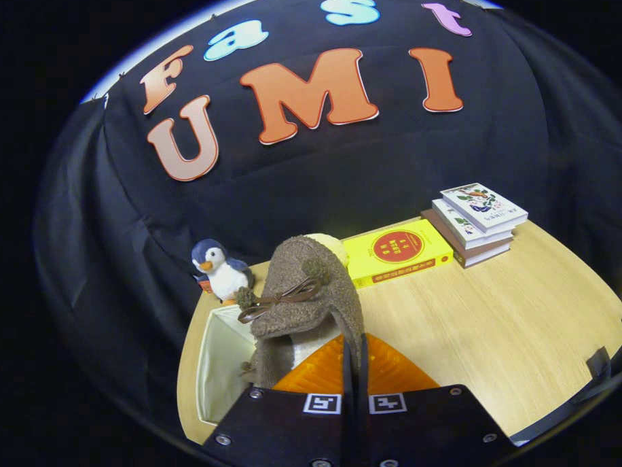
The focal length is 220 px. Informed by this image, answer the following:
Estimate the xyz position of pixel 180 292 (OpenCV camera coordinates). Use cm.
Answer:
(-63.5, 30.0, 89.4)

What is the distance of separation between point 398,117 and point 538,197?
0.72 metres

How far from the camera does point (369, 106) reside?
522mm

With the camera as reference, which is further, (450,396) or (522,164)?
(522,164)

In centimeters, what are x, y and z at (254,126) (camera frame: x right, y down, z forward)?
(-18.2, -35.5, 56.9)

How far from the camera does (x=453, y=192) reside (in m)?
0.56

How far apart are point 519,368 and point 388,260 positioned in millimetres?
400

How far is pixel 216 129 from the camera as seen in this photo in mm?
575

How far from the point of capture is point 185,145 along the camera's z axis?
607 mm

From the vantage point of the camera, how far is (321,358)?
10.5 centimetres

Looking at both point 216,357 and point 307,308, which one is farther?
point 216,357

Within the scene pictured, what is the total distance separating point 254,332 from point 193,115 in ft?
2.44

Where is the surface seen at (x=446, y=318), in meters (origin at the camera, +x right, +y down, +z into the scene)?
(0.252, 0.188, 0.339)

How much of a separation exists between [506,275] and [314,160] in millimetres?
627

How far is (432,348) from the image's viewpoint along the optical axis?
29.9cm

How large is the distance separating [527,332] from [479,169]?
65.1 centimetres

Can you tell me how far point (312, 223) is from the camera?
75.7 centimetres

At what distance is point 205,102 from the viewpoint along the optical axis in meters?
0.52

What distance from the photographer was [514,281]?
0.32 meters

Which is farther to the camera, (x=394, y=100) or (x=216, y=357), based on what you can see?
(x=394, y=100)

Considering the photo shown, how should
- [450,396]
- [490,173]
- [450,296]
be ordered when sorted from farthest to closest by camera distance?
1. [490,173]
2. [450,296]
3. [450,396]

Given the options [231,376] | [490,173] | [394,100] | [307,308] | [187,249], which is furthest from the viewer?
[187,249]

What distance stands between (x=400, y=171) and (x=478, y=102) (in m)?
0.42
